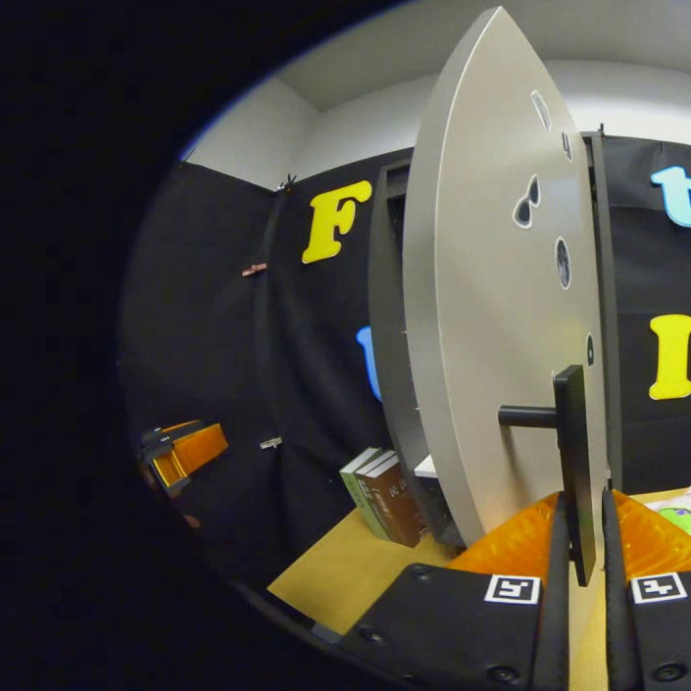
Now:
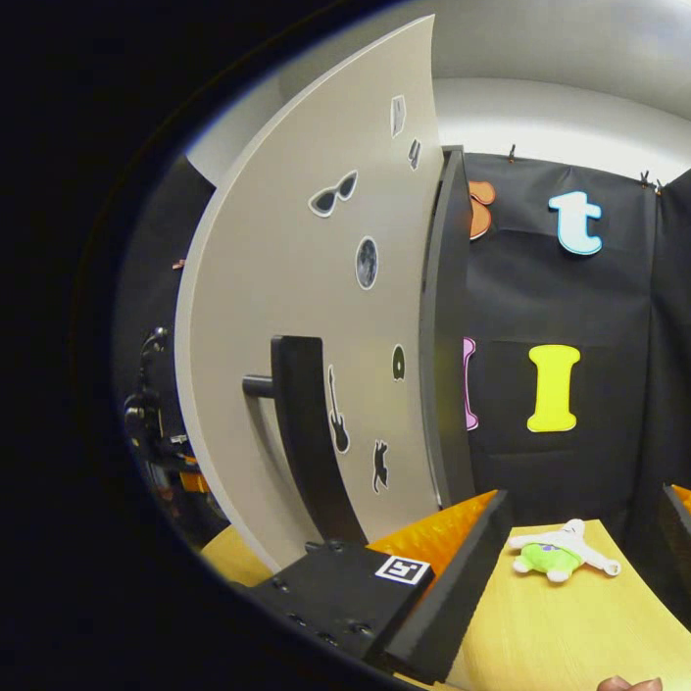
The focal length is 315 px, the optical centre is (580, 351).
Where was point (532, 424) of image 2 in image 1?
[654, 392]
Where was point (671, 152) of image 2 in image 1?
out of view
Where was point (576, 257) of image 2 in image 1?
[684, 229]
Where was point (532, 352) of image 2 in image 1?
[653, 322]
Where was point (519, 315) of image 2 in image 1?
[638, 287]
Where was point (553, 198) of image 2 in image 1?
[654, 174]
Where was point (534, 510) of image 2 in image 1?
[658, 475]
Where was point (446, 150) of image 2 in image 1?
[585, 136]
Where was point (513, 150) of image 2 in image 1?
[602, 128]
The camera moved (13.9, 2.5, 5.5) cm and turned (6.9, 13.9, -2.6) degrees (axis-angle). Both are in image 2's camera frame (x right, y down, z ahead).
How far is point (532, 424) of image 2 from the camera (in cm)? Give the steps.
In image 1: (654, 392)
Lens distortion: too large to triangulate
Estimated depth ≈ 96.0 cm
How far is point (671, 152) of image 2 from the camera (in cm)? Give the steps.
In image 1: out of view, so can't triangulate
Estimated depth ≈ 119.6 cm
